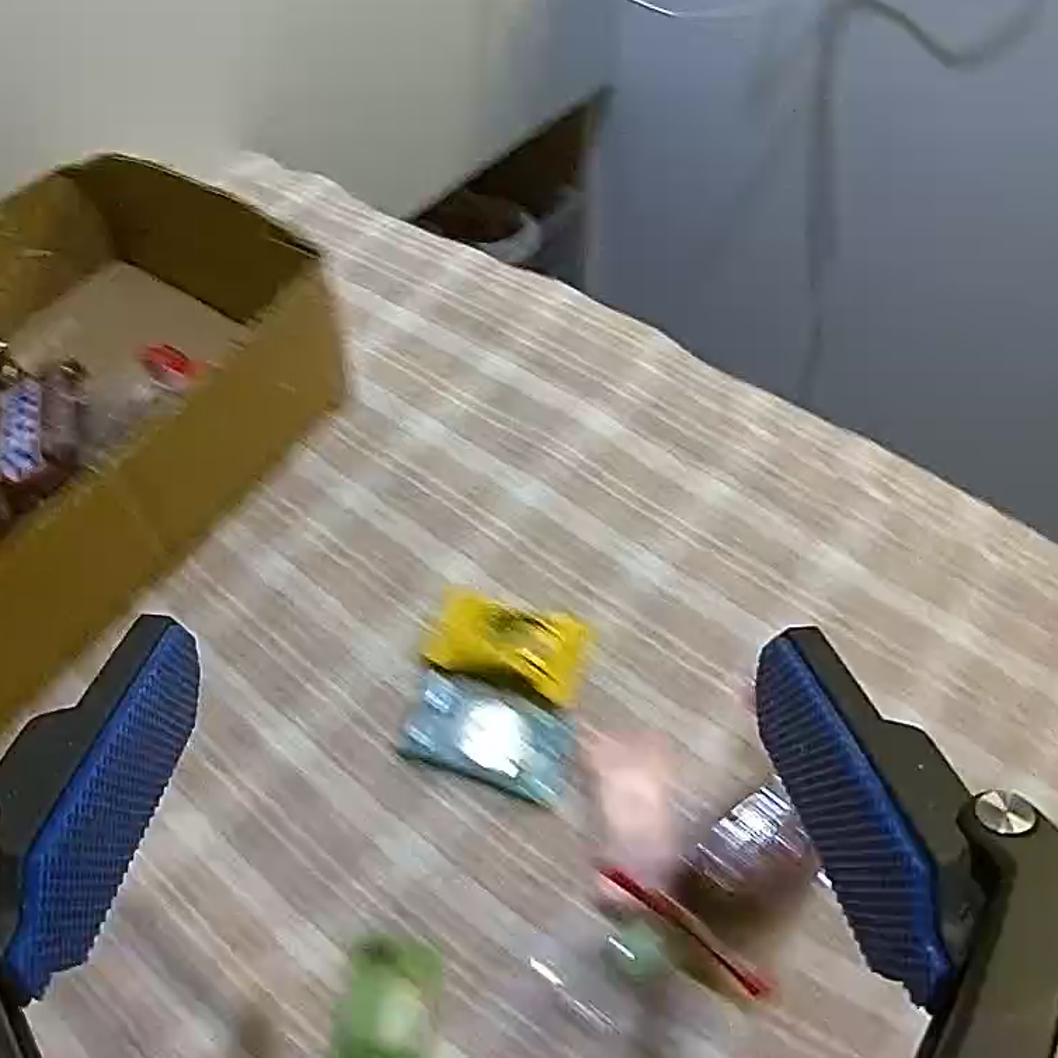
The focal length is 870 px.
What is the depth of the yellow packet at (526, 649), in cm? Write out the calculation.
True size ≈ 4.8 cm
Edge pixels: (435, 617), (584, 669)
Apparent size = sqrt((584 - 435)^2 + (669 - 617)^2) = 158 px
Distance = focal length * true size / apparent size = 870 * 4.8 / 158 = 26.4 cm
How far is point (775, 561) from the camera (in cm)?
26.4
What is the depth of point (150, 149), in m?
0.426
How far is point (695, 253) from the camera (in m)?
0.806
